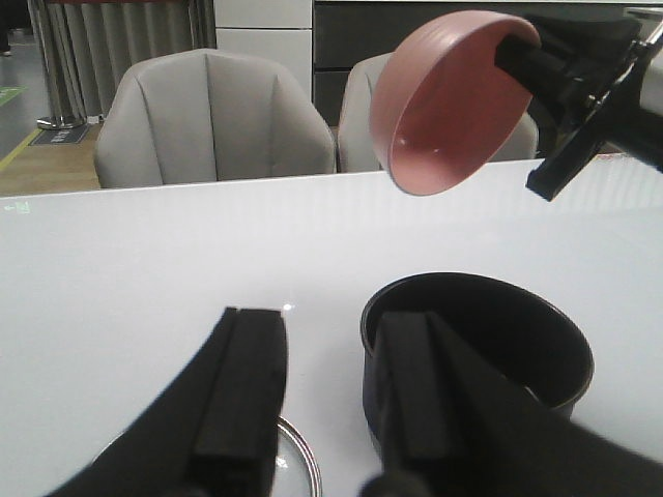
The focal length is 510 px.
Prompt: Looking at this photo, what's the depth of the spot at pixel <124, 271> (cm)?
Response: 62.0 cm

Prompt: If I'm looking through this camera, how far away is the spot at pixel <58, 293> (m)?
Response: 0.578 m

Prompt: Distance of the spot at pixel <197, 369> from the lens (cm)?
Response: 8.7 cm

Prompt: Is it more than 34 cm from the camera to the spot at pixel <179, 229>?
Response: yes

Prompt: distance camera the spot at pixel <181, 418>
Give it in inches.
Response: 2.9 in

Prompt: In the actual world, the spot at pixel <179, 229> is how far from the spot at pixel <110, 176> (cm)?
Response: 33.9 cm

